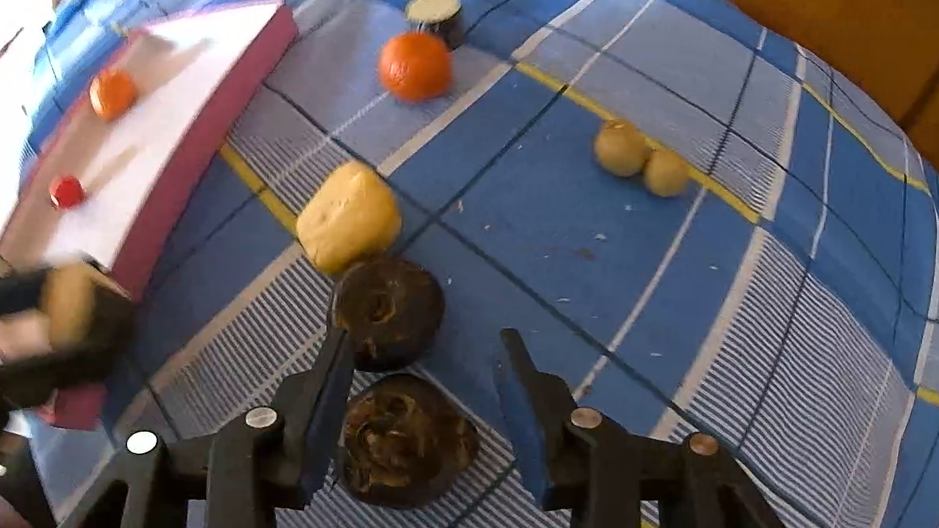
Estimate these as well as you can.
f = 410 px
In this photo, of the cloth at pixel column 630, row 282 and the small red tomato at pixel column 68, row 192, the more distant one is the small red tomato.
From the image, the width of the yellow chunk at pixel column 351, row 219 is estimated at 0.043 m.
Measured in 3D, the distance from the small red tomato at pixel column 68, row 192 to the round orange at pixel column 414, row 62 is 0.251 m.
